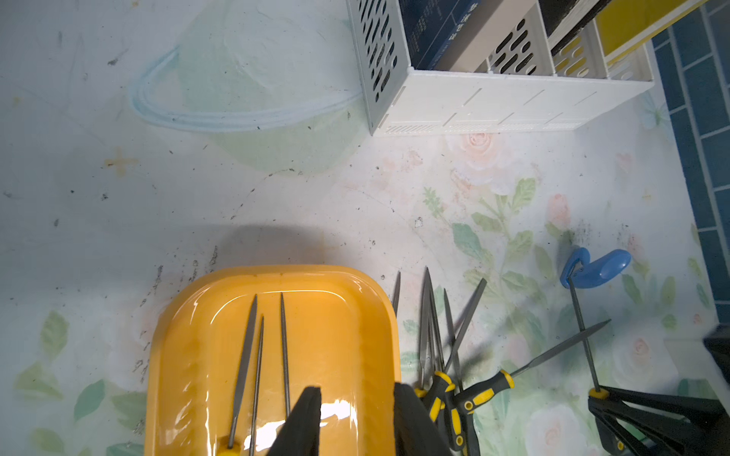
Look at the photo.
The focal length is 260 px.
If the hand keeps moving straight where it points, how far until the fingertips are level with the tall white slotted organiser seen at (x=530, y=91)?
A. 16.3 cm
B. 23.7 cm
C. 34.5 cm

B.

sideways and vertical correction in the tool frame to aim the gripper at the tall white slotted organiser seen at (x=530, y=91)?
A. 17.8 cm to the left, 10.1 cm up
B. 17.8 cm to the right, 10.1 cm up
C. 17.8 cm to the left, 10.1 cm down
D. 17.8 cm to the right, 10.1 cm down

B.

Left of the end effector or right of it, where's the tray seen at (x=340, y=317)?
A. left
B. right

A.

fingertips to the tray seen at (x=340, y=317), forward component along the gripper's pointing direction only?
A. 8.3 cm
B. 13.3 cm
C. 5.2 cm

B.

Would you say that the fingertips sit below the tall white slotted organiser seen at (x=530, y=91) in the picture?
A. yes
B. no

A.

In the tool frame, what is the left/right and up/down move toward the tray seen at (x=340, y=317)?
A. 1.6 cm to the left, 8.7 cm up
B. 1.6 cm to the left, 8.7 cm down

B.

